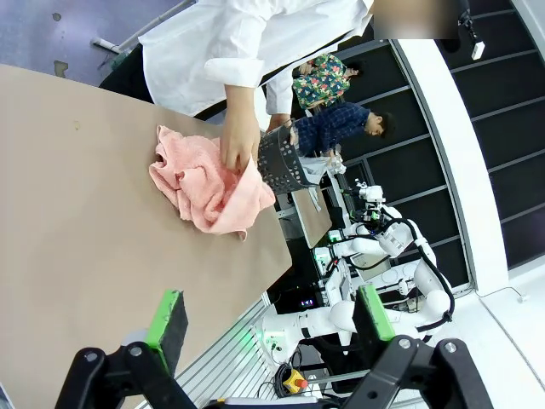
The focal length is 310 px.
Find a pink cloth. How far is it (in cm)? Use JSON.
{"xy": [222, 200], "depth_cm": 79.7}
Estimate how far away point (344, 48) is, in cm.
454.5
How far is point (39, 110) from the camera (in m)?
0.39
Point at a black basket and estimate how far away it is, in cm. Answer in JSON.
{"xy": [278, 165], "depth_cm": 98.5}
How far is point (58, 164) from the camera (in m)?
0.41
